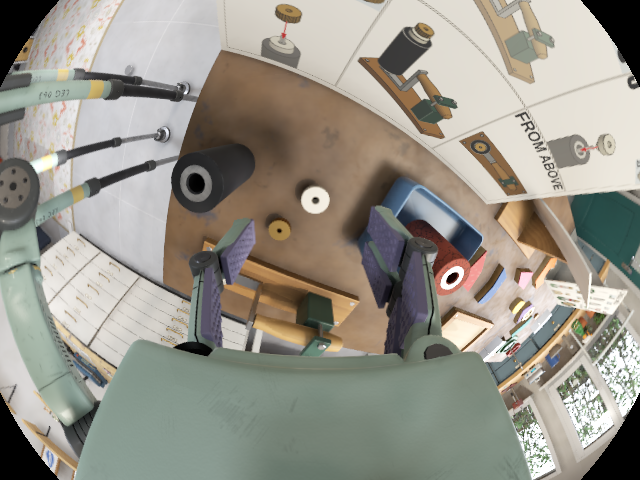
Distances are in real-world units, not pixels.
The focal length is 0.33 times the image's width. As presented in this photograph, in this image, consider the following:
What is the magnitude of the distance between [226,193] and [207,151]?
3.8 centimetres

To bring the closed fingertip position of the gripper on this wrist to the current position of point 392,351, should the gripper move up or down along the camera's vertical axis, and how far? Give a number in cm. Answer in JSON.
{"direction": "down", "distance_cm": 4.0}

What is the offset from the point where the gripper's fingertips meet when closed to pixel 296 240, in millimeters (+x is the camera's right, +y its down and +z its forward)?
(-25, -2, 153)

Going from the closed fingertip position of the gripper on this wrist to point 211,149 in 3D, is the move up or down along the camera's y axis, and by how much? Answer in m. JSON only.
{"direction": "up", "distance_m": 0.078}

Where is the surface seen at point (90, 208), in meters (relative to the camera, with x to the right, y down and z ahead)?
(-1.903, -0.261, 1.015)

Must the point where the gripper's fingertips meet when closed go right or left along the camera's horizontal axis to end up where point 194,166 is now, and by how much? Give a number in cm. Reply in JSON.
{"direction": "left", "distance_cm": 8.9}

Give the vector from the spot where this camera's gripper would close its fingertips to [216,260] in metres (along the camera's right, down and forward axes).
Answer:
(-0.042, 0.007, -0.039)

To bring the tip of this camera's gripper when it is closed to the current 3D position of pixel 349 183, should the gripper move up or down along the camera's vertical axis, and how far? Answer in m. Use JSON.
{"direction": "up", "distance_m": 0.070}

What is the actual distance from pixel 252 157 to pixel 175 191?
0.10 metres

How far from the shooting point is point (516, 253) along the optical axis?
1.045 ft

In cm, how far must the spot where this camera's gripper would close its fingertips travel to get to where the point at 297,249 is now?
16.2

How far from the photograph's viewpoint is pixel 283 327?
243mm

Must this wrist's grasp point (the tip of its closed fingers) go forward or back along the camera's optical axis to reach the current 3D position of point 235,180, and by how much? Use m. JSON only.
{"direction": "forward", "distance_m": 0.042}

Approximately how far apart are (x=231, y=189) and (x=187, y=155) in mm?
50

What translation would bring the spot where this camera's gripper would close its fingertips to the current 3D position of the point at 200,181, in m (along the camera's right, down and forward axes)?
(-0.099, -0.054, 0.032)

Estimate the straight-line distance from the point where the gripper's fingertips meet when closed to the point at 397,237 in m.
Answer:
0.06

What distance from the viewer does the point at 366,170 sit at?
24.2cm

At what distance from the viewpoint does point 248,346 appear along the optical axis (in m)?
1.75

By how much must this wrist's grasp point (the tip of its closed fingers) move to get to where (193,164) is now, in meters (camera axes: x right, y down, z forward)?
(-0.090, -0.060, 0.005)

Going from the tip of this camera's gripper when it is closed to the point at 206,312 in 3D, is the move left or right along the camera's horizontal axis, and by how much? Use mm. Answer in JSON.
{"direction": "left", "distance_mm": 33}
